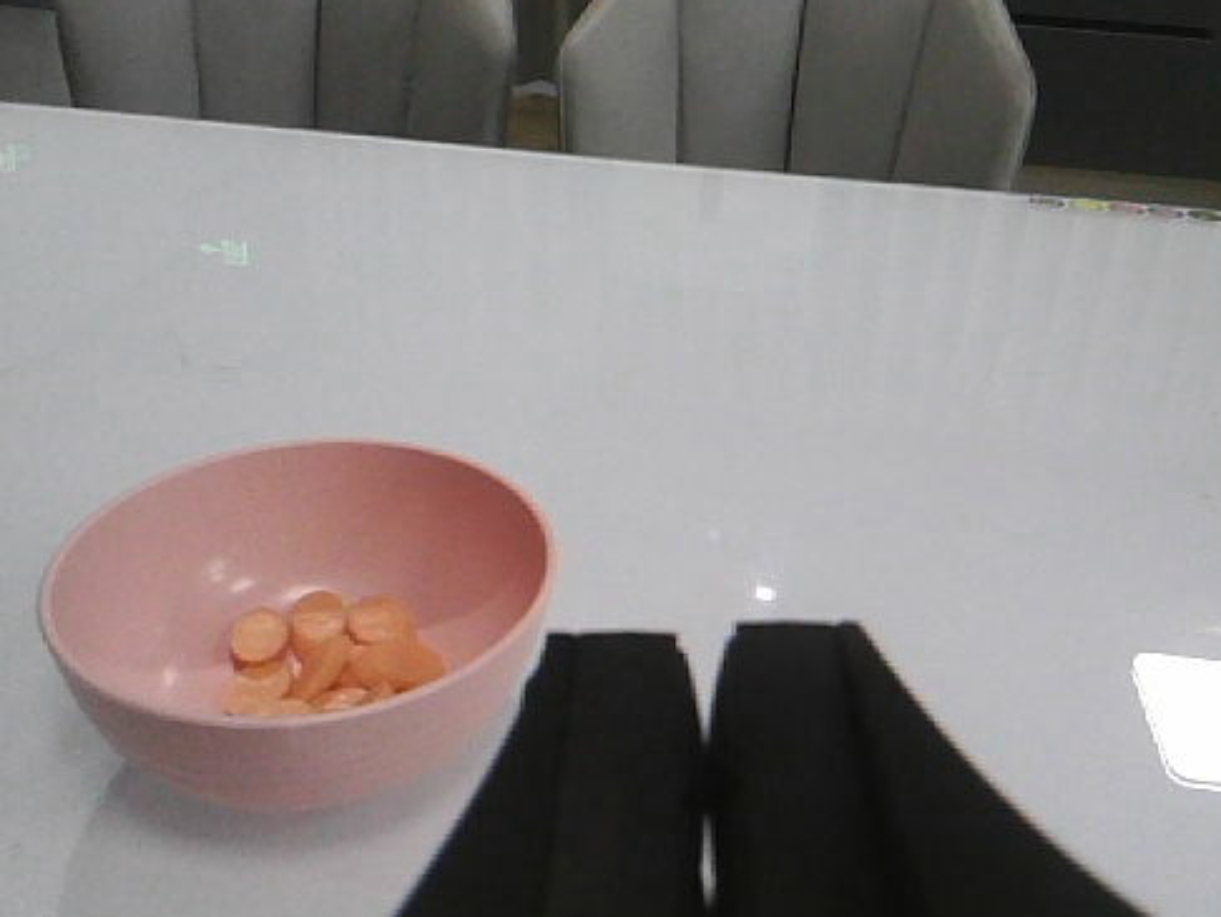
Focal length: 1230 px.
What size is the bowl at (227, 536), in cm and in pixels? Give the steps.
True size ~ 12.3 cm
Opposite edges: (41, 624), (541, 624)
Size in the image = 541 - 41 = 500 px
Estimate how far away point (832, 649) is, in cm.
11.7
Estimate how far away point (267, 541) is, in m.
0.388
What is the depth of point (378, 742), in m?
0.298
